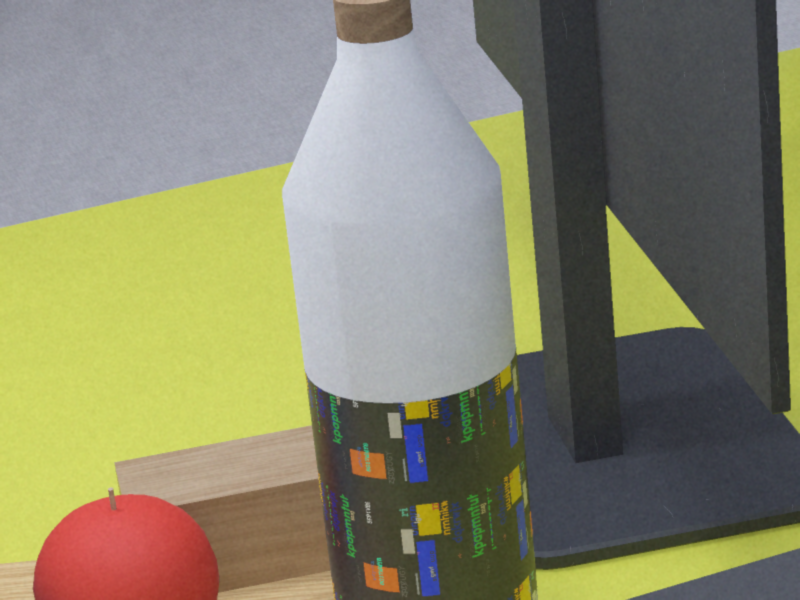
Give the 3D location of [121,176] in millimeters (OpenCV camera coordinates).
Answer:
(-403, -179, 3414)

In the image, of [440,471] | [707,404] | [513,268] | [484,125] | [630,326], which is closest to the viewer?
[440,471]

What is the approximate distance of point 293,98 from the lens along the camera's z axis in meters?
3.66

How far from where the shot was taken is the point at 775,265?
35.52 inches

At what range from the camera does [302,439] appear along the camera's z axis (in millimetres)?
1148

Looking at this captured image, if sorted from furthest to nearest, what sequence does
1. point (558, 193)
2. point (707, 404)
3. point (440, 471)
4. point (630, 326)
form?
point (630, 326) > point (707, 404) > point (558, 193) > point (440, 471)

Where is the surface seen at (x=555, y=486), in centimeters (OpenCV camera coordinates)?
(7.7, 9.2, 116.8)

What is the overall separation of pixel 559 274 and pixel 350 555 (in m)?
0.23

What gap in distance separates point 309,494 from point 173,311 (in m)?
0.35

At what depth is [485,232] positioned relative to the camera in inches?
36.53

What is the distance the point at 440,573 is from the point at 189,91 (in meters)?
2.83

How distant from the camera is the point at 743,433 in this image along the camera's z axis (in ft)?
3.93

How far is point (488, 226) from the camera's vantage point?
0.93 m

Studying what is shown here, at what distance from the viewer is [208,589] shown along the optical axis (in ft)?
3.43

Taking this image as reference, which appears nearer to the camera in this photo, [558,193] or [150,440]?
[558,193]

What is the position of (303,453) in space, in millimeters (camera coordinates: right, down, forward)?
(-46, 74, 1134)

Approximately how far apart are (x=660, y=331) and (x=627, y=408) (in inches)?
3.73

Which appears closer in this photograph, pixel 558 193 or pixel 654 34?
pixel 654 34

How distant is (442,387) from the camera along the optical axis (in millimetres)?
937

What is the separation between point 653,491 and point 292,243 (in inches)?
11.57

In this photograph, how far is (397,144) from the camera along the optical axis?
0.91 meters

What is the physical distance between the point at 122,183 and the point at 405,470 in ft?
8.14

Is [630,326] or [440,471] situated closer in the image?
[440,471]
